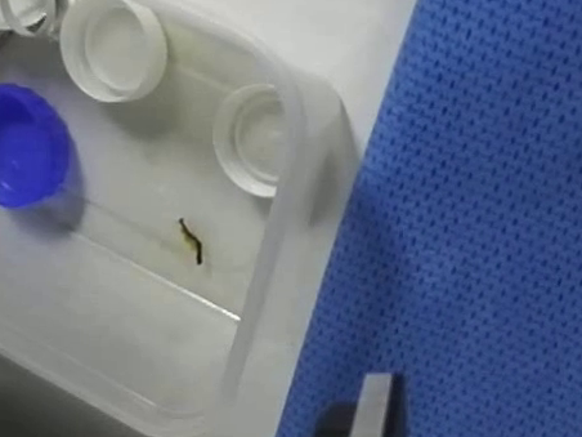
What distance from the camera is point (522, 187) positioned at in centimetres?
24.5

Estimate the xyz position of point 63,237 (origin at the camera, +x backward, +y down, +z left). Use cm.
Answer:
(-34.7, 0.8, 7.6)

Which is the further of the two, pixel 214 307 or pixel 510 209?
pixel 214 307

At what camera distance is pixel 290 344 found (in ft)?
1.030

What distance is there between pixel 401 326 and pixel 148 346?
0.343ft

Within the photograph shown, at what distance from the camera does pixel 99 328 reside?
13.67 inches

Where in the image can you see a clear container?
(107, 288)

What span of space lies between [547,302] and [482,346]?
0.025 m

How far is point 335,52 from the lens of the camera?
28.0 centimetres

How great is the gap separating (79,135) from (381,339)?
126 millimetres

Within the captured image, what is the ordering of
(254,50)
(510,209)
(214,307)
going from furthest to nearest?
(214,307) > (254,50) > (510,209)

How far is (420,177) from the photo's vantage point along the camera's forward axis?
258 mm

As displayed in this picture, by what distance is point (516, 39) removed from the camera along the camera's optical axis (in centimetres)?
23.5

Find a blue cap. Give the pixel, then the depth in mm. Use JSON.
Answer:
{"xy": [10, 145], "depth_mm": 339}

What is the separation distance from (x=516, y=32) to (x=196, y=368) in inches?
6.47

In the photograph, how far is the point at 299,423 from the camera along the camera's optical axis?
29.0 cm

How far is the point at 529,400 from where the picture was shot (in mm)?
263

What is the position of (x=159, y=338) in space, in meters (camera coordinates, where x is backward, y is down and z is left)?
(-0.336, 0.042, 0.044)

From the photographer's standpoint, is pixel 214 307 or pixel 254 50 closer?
pixel 254 50
